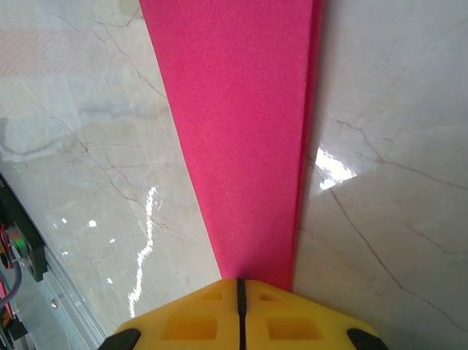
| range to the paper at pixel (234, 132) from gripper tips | 5.0 centimeters |
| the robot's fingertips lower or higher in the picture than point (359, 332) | higher |
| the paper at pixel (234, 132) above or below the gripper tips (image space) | above |
